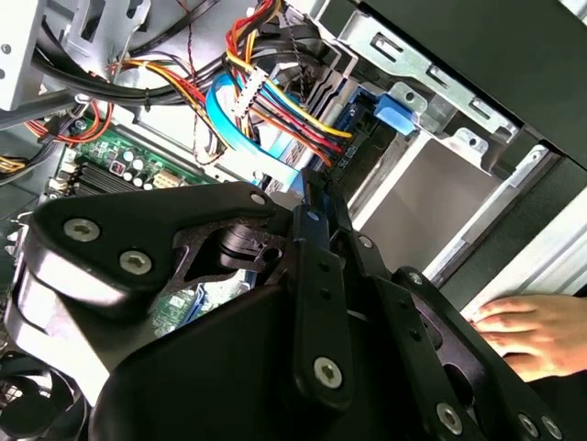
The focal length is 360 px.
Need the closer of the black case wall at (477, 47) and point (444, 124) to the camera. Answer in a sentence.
Between the black case wall at (477, 47) and point (444, 124), the lens is nearest to the black case wall at (477, 47).
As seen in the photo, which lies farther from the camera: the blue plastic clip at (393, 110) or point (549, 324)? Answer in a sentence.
Of the blue plastic clip at (393, 110) and point (549, 324), the one sitting further away is point (549, 324).
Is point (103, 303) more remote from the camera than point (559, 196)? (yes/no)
No.
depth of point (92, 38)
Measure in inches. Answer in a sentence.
Seen from the camera, point (92, 38) lies at a depth of 8.9 in.
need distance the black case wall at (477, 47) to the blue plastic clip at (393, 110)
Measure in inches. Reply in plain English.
Straight-line distance, the black case wall at (477, 47) to the blue plastic clip at (393, 110): 1.4 in.
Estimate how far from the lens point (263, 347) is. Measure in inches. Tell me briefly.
From the lens, point (263, 347) is about 2.9 in away.
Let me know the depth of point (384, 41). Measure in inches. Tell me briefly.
Point (384, 41) is at a depth of 5.2 in.
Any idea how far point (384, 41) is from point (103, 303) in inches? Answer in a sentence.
The segment joining point (384, 41) and point (103, 303) has a length of 4.9 in.
